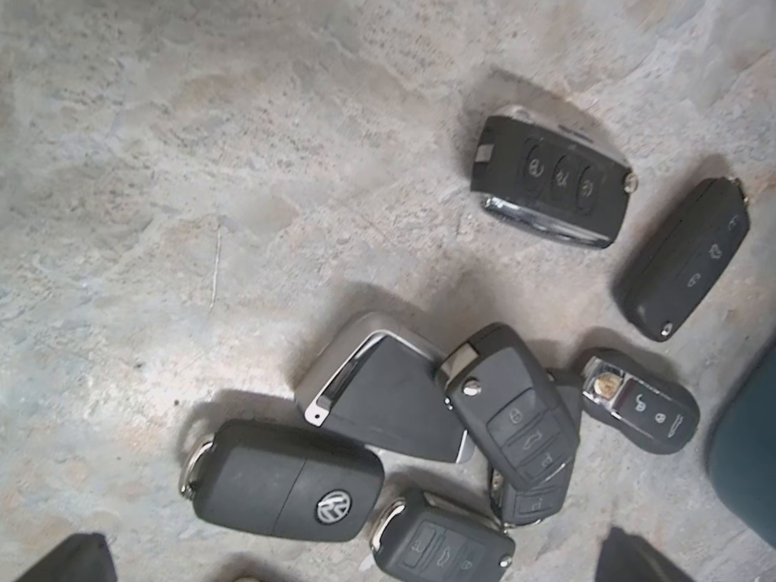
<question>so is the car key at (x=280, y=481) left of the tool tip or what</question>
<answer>Yes.</answer>
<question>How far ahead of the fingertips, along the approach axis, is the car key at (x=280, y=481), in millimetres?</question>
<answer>About 58 mm.</answer>
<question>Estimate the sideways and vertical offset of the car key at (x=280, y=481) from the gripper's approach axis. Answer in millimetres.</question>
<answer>25 mm to the left / 49 mm down.</answer>
